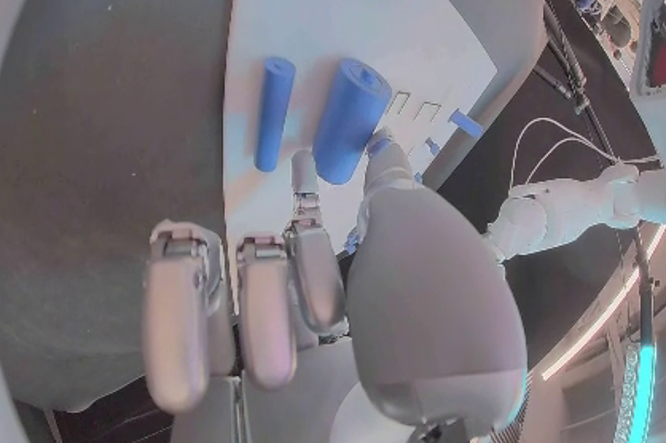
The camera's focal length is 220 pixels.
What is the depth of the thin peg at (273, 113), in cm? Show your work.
True size ~ 5.0 cm
Edges: (266, 171), (281, 57)
Size in pixels = sqrt((281 - 266)**2 + (171 - 57)**2) = 115 px
Depth = focal length * true size / size in pixels = 220 * 5.0 / 115 = 9.6 cm
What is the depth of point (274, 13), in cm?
7.0
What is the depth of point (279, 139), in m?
0.106
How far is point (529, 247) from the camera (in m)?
0.338
